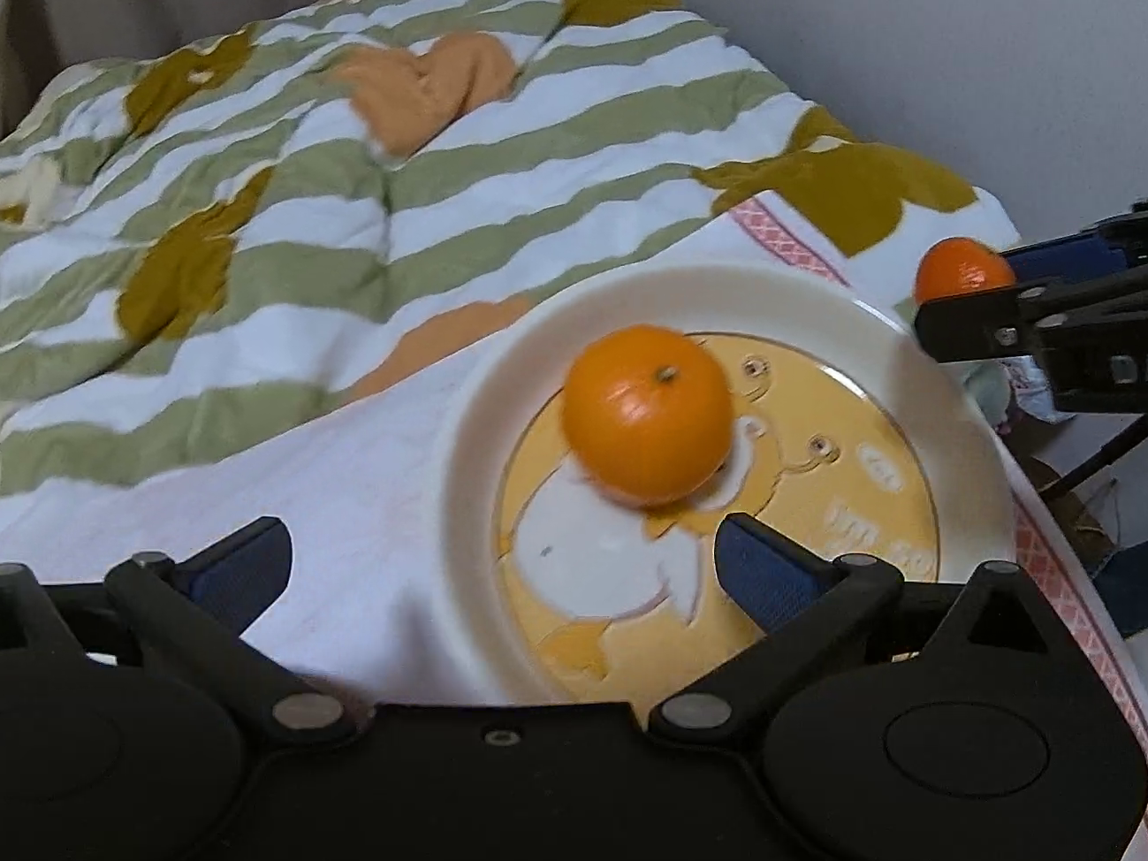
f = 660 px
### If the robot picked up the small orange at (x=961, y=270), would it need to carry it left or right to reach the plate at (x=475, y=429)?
left

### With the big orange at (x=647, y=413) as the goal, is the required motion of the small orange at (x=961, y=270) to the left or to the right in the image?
left

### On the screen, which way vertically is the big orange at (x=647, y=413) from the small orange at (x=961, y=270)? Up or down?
down

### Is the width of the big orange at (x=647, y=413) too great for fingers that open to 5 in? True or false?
false

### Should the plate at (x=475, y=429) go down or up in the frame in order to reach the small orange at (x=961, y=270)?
up

